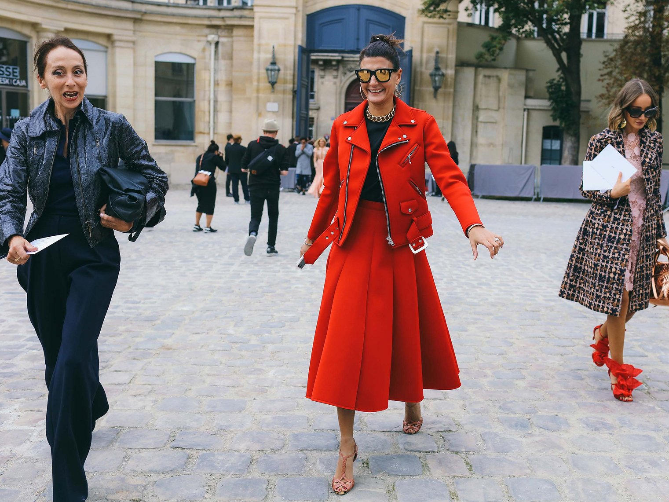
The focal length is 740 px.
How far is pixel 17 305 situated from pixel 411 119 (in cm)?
508

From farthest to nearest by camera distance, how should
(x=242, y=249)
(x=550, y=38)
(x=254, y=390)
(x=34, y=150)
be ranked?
(x=550, y=38) > (x=242, y=249) > (x=254, y=390) > (x=34, y=150)

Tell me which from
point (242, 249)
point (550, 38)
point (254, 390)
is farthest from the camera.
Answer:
point (550, 38)

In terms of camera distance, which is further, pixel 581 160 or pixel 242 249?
pixel 581 160

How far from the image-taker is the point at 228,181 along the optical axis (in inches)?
850

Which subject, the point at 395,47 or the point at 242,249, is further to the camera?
the point at 242,249

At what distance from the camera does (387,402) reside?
3.37m

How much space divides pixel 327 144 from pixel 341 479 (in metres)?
19.7

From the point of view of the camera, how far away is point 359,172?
11.4 feet

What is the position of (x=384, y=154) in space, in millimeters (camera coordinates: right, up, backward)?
(232, 452, -3472)

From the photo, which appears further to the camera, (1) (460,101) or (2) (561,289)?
(1) (460,101)

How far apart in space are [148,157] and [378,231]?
1.13 metres

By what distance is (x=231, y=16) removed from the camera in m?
25.6

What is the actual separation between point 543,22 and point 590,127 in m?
4.36

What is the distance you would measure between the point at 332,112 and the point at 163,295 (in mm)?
24900

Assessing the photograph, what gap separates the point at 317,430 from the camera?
4.06 m

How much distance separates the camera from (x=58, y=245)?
124 inches

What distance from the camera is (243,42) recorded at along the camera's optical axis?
85.3ft

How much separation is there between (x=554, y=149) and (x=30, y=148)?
25987 millimetres

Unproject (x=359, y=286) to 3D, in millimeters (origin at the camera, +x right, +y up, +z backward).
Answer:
(115, -162, -3412)

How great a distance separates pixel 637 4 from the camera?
26.4 metres

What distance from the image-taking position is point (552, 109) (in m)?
25.6

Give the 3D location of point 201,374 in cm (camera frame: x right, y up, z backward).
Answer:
(-90, -83, -503)
